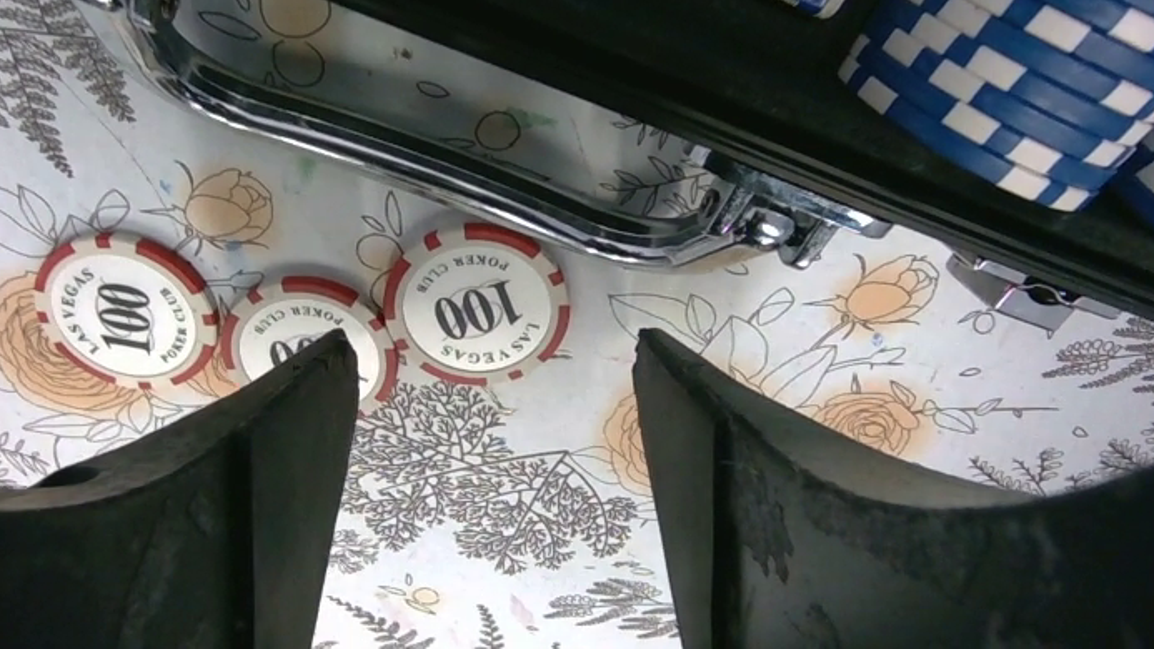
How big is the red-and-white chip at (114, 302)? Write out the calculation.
Physical size ≈ 4.0 cm
Edges: (44, 261), (211, 358)
Apparent size = √((211 - 44)² + (358 - 261)²) = 193 px
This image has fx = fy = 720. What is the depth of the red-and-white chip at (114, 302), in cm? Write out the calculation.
Distance from the camera = focal length × physical size / apparent size = 720 × 4.0 / 193 = 14.9 cm
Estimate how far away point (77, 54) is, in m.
0.134
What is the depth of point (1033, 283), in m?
0.114
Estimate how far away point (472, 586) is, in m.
0.203
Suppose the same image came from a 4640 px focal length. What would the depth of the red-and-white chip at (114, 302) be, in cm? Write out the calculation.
Distance from the camera = focal length × physical size / apparent size = 4640 × 4.0 / 193 = 96.2 cm
